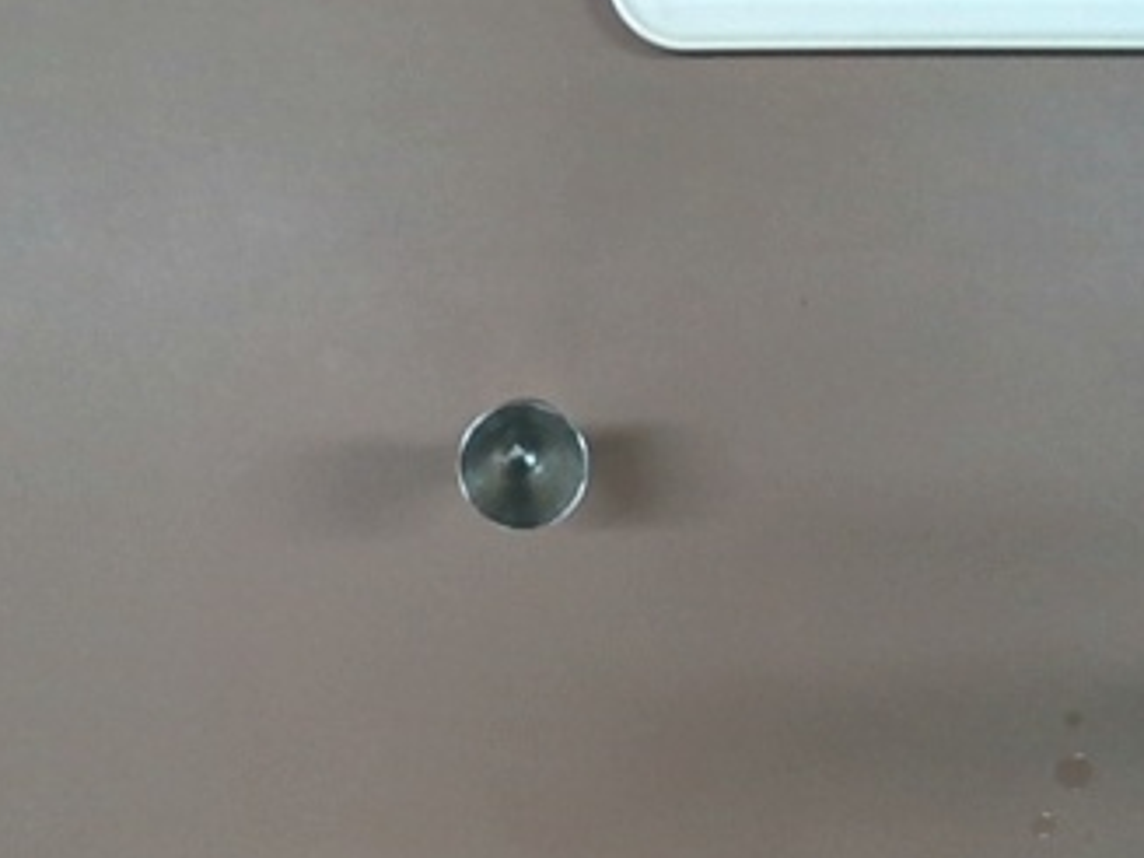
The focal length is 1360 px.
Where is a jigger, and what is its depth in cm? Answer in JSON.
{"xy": [523, 464], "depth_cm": 61.0}
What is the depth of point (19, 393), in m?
0.615
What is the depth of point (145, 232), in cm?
60.2
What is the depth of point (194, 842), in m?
0.648
